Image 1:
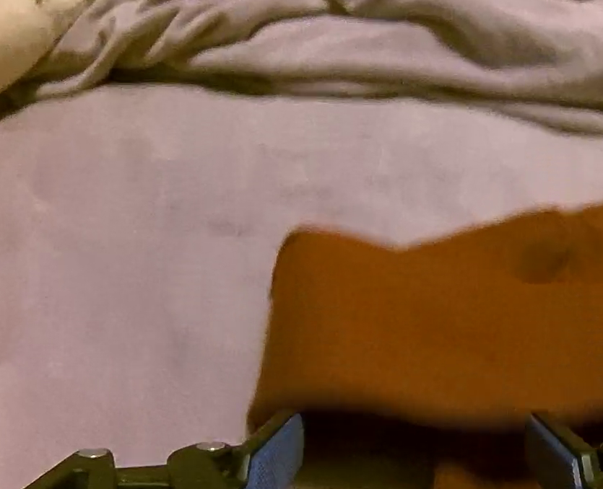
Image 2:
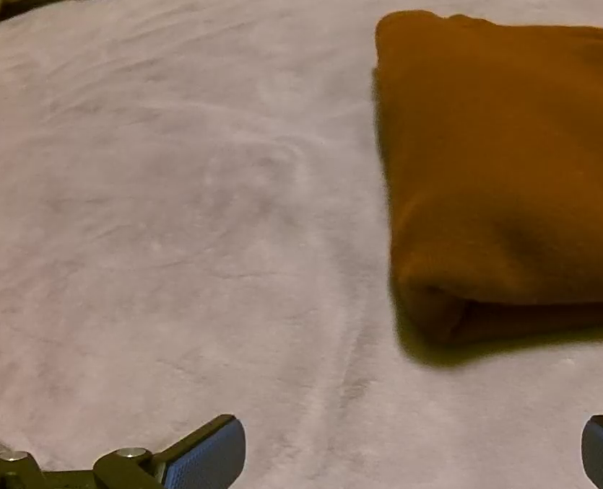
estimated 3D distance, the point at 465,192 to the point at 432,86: 0.09 metres
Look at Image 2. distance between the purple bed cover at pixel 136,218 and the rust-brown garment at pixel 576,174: 0.27 metres
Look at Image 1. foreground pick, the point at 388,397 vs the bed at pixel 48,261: the point at 388,397
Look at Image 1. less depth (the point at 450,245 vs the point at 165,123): the point at 450,245
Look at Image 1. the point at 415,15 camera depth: 0.56 metres
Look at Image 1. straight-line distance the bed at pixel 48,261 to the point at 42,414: 0.13 metres
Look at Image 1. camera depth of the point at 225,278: 0.30 metres
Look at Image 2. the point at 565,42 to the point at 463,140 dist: 0.17 metres
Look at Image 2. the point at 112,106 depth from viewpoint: 0.44 metres
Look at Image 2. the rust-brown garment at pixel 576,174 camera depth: 0.23 metres
